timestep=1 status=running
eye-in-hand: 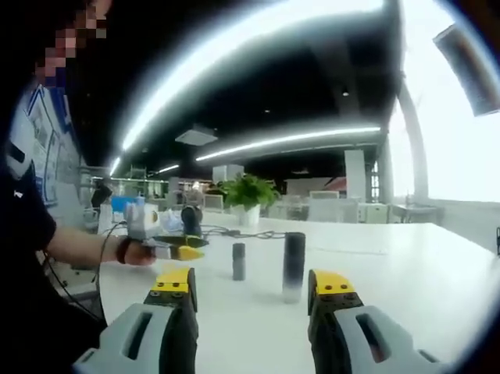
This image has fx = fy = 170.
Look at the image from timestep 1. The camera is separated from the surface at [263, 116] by 316.0 cm.
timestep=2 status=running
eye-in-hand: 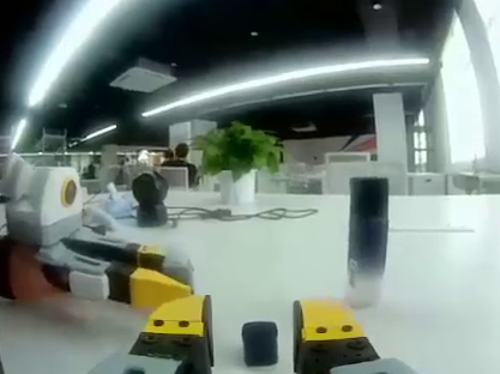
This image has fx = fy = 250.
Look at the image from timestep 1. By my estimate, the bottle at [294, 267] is 23.3 cm from the camera.
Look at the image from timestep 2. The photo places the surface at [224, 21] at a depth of 246.8 cm.
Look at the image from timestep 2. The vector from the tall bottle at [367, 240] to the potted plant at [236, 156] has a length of 72.6 cm.
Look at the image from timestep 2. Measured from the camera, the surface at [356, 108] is 459.0 cm away.
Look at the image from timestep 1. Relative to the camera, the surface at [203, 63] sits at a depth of 157.9 cm.
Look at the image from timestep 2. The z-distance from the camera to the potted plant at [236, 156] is 89.7 cm.
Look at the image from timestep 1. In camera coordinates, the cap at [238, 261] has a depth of 31.4 cm.
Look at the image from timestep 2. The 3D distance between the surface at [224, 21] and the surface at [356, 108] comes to 325.3 cm.
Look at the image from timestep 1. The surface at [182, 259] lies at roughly 26.6 cm from the camera.
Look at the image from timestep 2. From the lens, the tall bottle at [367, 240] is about 20.5 cm away.
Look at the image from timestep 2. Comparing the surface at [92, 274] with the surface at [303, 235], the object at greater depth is the surface at [303, 235].
